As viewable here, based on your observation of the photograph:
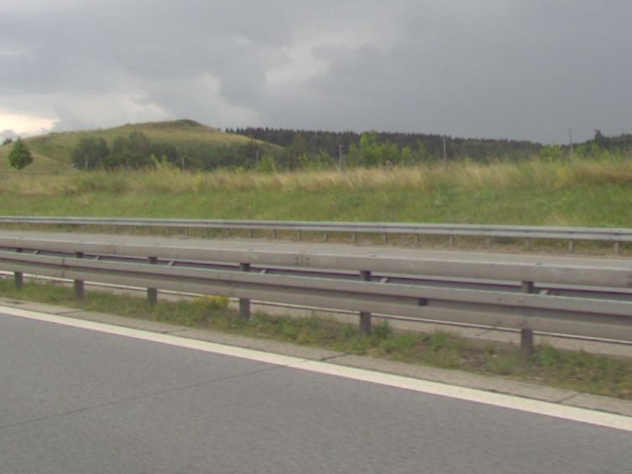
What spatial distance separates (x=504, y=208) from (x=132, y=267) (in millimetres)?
16871

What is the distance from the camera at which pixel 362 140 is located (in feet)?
140

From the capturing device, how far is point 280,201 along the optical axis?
112 feet

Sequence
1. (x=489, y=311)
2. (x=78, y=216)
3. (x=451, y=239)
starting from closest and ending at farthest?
(x=489, y=311)
(x=451, y=239)
(x=78, y=216)

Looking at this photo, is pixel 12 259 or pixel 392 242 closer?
pixel 12 259

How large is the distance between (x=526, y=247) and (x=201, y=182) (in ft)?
65.6

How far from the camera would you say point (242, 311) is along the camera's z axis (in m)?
12.0

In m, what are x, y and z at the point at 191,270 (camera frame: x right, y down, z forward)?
(-1.55, 0.40, 10.60)

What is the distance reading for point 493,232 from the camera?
77.7ft

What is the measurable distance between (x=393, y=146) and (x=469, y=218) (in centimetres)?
1648

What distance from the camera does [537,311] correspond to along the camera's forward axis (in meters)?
7.15

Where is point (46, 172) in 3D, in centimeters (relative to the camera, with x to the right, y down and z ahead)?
(-1587, -371, 5059)

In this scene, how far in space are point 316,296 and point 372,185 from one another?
74.2ft

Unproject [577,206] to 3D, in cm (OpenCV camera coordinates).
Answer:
(781, -90, 2448)

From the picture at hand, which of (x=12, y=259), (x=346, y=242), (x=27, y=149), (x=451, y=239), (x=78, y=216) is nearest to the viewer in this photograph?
(x=12, y=259)

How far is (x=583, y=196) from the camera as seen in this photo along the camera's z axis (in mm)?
24724

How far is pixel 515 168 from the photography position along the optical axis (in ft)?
90.3

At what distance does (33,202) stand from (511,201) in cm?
3184

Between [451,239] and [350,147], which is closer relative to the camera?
[451,239]

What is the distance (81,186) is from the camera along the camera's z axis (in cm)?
4692

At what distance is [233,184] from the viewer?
1497 inches

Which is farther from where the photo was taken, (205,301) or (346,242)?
(346,242)

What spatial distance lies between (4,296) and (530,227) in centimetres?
1418
